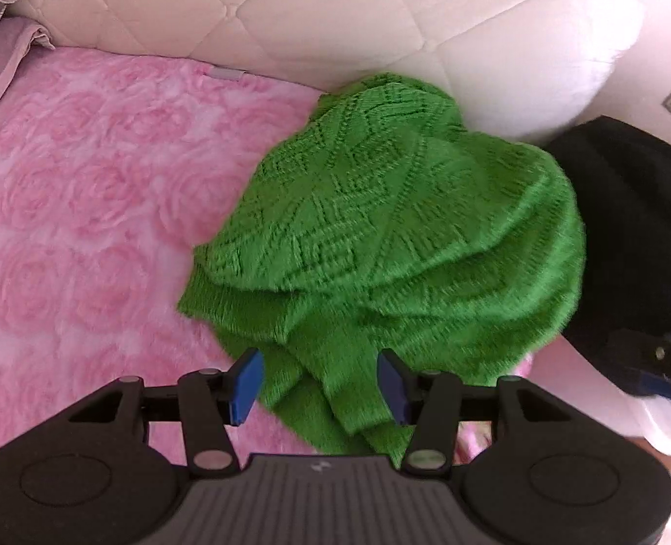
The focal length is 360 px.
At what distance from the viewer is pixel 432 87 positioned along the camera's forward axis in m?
0.34

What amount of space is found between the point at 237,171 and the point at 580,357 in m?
0.50

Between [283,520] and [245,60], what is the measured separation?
48.1 centimetres

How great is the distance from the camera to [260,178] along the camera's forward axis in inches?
12.35

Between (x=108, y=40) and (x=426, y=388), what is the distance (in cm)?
64.7

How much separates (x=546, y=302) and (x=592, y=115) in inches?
11.43

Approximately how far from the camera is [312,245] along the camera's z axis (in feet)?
0.88

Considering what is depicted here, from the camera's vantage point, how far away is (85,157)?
1.212ft

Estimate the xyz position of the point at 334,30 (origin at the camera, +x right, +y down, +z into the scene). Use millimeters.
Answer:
(2, -261, 333)

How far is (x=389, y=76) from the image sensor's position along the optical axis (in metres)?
0.34

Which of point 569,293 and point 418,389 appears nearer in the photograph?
point 418,389

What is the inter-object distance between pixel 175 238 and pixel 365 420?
246 mm

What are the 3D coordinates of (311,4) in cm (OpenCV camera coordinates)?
(-2.2, -28.7, 31.5)

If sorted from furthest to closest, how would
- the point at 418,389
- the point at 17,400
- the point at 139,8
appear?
1. the point at 139,8
2. the point at 17,400
3. the point at 418,389

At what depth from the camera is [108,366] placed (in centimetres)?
29.4

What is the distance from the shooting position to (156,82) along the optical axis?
1.355 ft

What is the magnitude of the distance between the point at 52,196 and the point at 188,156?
7.58 inches

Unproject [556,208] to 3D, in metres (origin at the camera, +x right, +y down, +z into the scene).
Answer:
(0.194, -0.056, 0.276)

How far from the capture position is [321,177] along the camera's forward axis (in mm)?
303

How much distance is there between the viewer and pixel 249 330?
0.960ft

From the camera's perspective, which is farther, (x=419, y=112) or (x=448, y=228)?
(x=419, y=112)

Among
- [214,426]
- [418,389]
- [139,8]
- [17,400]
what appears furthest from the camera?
[139,8]

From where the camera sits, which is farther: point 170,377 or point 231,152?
point 231,152
